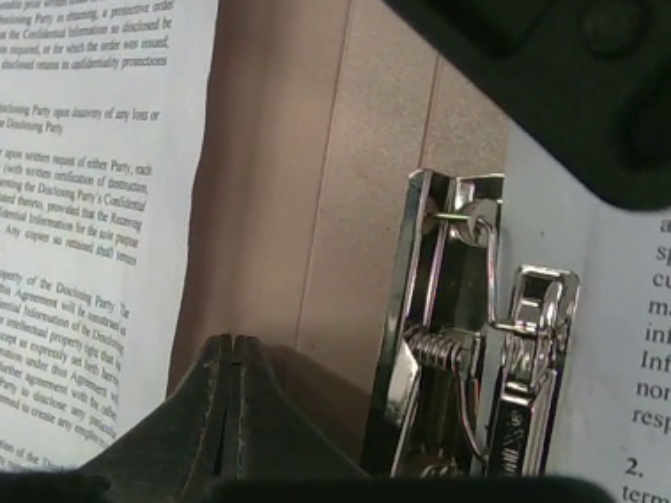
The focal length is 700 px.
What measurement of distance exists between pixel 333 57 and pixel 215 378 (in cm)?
7.3

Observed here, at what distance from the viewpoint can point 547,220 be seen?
127mm

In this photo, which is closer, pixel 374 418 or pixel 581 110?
pixel 581 110

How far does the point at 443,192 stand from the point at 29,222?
0.121 m

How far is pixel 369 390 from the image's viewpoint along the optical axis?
141 millimetres

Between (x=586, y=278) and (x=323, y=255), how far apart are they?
0.169 ft

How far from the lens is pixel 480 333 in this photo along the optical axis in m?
0.130

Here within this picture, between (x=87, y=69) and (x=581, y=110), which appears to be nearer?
(x=581, y=110)

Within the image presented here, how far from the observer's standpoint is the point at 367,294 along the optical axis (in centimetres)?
14.2

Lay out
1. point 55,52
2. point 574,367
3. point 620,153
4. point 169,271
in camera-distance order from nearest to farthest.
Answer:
point 620,153, point 574,367, point 169,271, point 55,52

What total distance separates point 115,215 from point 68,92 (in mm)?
39

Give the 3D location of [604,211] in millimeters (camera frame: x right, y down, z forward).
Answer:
(45, -7, 123)

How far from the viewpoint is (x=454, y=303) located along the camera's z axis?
0.133m

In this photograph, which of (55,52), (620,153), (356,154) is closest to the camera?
(620,153)

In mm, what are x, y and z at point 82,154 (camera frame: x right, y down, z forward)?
(-68, -26, 182)

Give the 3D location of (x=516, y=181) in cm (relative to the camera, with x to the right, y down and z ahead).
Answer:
(3.2, -1.3, 13.0)

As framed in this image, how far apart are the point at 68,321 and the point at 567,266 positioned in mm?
127

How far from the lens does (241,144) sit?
0.519 ft

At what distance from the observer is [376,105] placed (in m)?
0.144

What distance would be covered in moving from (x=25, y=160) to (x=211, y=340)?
92 mm

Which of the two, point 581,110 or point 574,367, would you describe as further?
point 574,367

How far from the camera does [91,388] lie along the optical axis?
0.177m

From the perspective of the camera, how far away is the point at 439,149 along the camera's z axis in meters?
0.137
